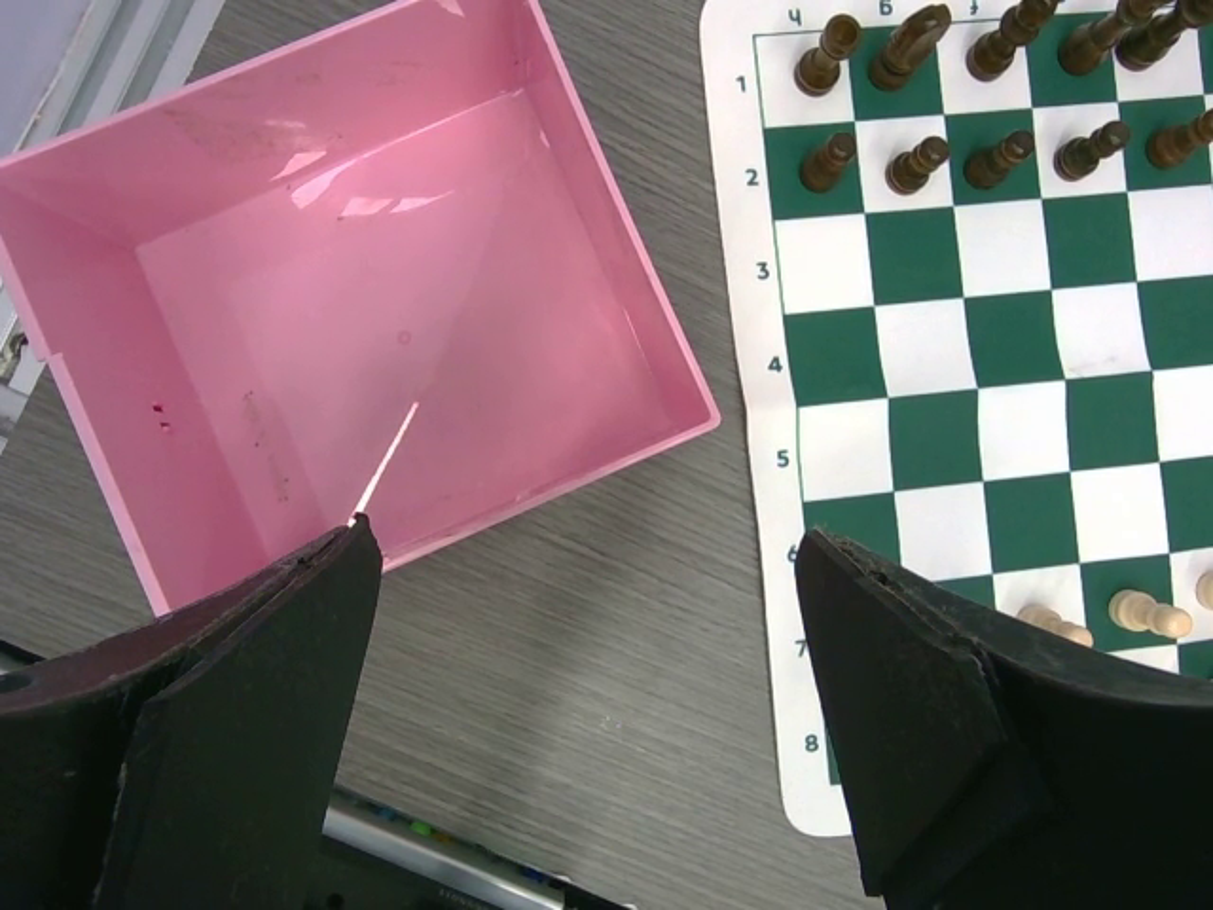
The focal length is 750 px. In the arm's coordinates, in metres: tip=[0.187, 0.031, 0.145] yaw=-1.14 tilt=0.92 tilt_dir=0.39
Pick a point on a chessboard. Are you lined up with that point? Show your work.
Chessboard: pixel (975, 364)
Where the gripper would land if it went straight down: (575, 521)
Offset right in the picture ≈ 0.157 m
Offset up in the picture ≈ 0.061 m
Picture right, in the arm's axes = (cos(yaw), sin(yaw)) = (cos(-1.14), sin(-1.14)) = (0.418, -0.909)
Picture up, in the arm's axes = (-sin(yaw), cos(yaw)) = (0.909, 0.418)
Move = offset right * picture right + offset up * picture up = 0.157 * (0.418, -0.909) + 0.061 * (0.909, 0.418) = (0.121, -0.117) m
Goal = tip + move = (0.187, 0.031) + (0.121, -0.117) = (0.308, -0.086) m
Length of the move = sqrt(0.121^2 + (-0.117)^2) = 0.168 m
Lined up (within 0.02 m)? 0.168 >= 0.02, so no
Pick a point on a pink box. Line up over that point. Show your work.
Pink box: pixel (368, 228)
Where the gripper would land if it went straight down: (575, 521)
Offset right in the picture ≈ -0.078 m
Offset up in the picture ≈ 0.110 m
Picture right, in the arm's axes = (cos(yaw), sin(yaw)) = (cos(-1.14), sin(-1.14)) = (0.418, -0.909)
Picture up, in the arm's axes = (-sin(yaw), cos(yaw)) = (0.909, 0.418)
Move = offset right * picture right + offset up * picture up = -0.078 * (0.418, -0.909) + 0.110 * (0.909, 0.418) = (0.067, 0.117) m
Goal = tip + move = (0.187, 0.031) + (0.067, 0.117) = (0.254, 0.148) m
Length of the move = sqrt(0.067^2 + 0.117^2) = 0.135 m
Lined up to begin with (within 0.02 m)? 0.135 >= 0.02, so no
